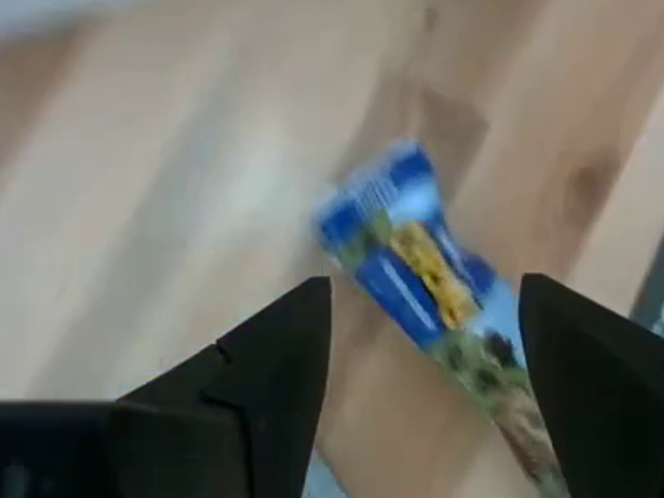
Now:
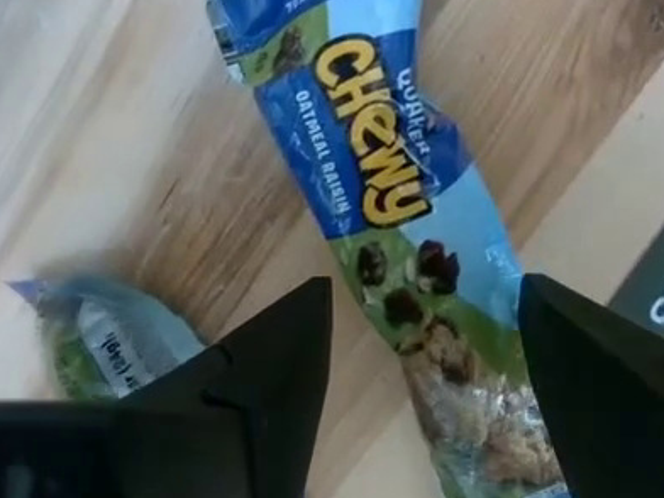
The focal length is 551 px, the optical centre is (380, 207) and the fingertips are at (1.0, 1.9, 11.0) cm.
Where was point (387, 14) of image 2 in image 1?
[423, 203]
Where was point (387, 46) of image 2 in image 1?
[428, 221]
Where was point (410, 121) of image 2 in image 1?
[454, 260]
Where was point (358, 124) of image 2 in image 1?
[425, 271]
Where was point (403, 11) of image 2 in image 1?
[432, 198]
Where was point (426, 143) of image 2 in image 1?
[466, 270]
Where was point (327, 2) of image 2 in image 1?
[387, 209]
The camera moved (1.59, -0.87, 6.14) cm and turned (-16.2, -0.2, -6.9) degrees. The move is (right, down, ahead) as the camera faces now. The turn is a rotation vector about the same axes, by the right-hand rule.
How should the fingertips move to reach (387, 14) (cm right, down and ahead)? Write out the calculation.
Same point in image 1: (423, 203)
Lens distortion: small
Corrected for the turn = (423, 203) rotated by (16.2, 0.2, 6.9) degrees = (437, 49)
Disparity in x = 437 − 387 = 50 px
Pixels from centre = 437 − 380 = 57 px
Depth = (focal length × move right − pixels from centre × move ahead) / disparity = (551 × 1.59 − 57 × 6.14) / 50 = (876.09 − 349.98) / 50 = 526.11 / 50 = 10.5 cm
Right of the camera = (x − centre x) × depth / focal length = (387 − 380) × 10.5 / 551 = 0.1 cm
Down from the camera = (y − centre y) × depth / focal length = (14 − 207) × 10.5 / 551 = -3.7 cm
Offset = (right, down, depth) − fingertips = (0.1, -3.7, 10.5) − (1.0, 1.9, 11.0) = (-0.9, -5.6, -0.5) cm
Would closing now pinch that exact spot? no
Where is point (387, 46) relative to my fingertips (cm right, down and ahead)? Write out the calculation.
Same point in image 1: (428, 221)
Lens distortion: small
Corrected for the turn = (428, 221) rotated by (16.2, 0.2, 6.9) degrees = (439, 68)
Disparity in x = 439 − 387 = 52 px
Pixels from centre = 439 − 380 = 59 px
Depth = (focal length × move right − pixels from centre × move ahead) / disparity = (551 × 1.59 − 59 × 6.14) / 52 = (876.09 − 362.26) / 52 = 513.83 / 52 = 9.9 cm
Right of the camera = (x − centre x) × depth / focal length = (387 − 380) × 9.9 / 551 = 0.1 cm
Down from the camera = (y − centre y) × depth / focal length = (46 − 207) × 9.9 / 551 = -2.9 cm
Offset = (right, down, depth) − fingertips = (0.1, -2.9, 9.9) − (1.0, 1.9, 11.0) = (-0.9, -4.8, -1.1) cm
Would closing now pinch that exact spot? no
